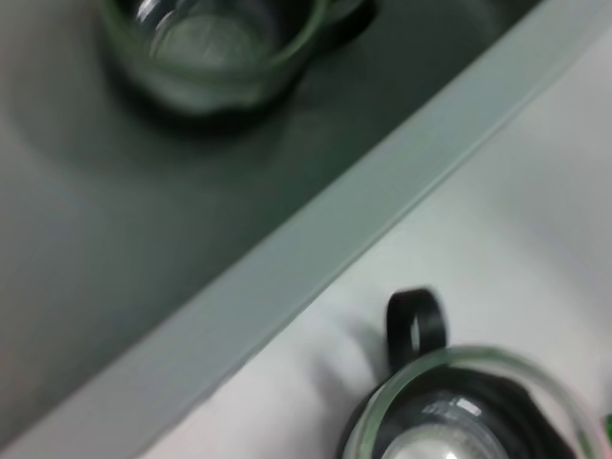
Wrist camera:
> What's the camera's distance to the surface at (443, 265)?
(1) 0.20 m
(2) 0.29 m
(2) 0.29 m
> the depth at the surface at (222, 40)?
(1) 0.48 m
(2) 0.81 m
(3) 0.29 m
(4) 0.17 m
(3) 0.29 m
> What's the distance from my viewpoint to the surface at (398, 416)?
(1) 0.12 m
(2) 0.25 m
(2) 0.25 m
> distance the surface at (222, 40) and the surface at (398, 416)
(1) 0.10 m
(2) 0.15 m
(2) 0.15 m
